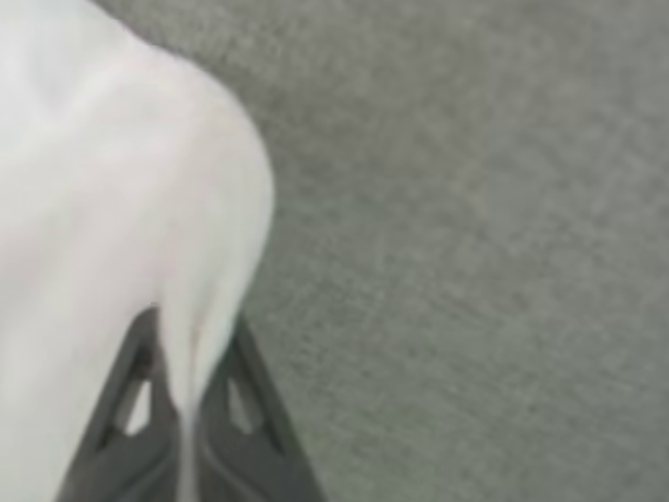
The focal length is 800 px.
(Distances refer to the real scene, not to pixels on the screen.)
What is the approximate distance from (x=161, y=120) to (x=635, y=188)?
0.080 meters

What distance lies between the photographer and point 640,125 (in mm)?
142

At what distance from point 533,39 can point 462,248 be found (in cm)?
3.5

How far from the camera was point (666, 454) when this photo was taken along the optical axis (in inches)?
5.89

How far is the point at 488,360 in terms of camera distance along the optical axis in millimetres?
138

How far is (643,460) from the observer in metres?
0.149

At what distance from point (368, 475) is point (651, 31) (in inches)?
3.41

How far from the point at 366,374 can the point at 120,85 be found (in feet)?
0.200

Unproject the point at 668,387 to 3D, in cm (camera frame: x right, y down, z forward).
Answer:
(5.6, 2.4, 14.8)

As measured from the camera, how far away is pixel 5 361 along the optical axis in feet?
0.373

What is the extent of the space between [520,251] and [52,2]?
0.084 meters

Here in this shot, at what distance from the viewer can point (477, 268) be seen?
0.136m

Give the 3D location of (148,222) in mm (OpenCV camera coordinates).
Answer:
(-27, -4, 113)

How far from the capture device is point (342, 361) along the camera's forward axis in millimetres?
131

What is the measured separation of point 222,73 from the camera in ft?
0.399

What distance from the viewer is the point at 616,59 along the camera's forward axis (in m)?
0.140

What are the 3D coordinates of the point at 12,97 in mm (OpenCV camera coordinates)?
(-48, -23, 112)
